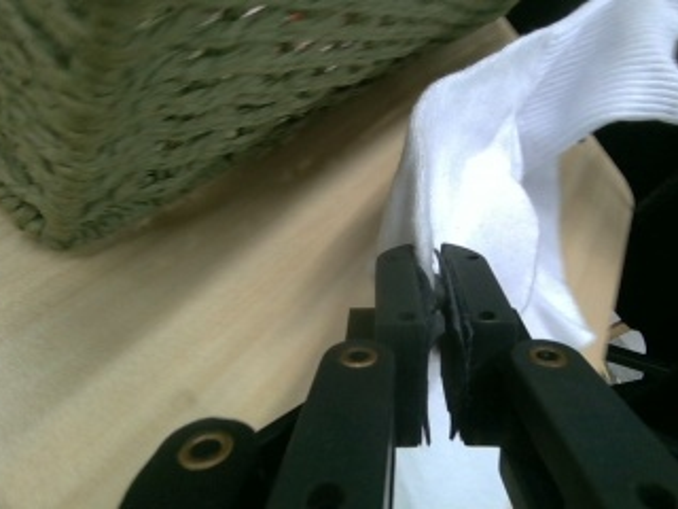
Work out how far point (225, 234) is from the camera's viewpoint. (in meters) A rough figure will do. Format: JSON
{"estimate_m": 0.15}

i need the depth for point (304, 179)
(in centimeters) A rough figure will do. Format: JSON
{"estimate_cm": 18}

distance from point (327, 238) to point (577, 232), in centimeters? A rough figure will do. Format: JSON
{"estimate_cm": 20}

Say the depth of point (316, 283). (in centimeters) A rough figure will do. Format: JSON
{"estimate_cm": 16}

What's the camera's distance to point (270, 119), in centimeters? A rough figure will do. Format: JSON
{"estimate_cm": 15}

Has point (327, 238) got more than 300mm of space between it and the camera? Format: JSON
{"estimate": false}

